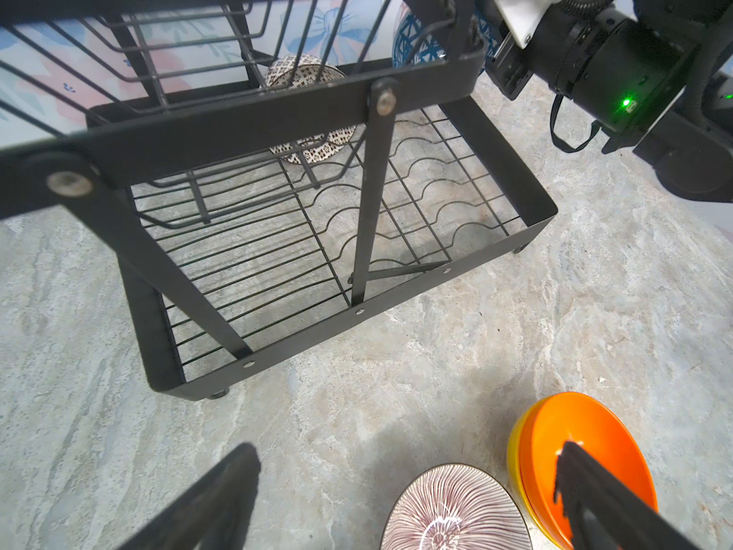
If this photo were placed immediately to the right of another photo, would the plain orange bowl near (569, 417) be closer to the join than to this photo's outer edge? No
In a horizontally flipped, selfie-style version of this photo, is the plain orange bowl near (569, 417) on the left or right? Left
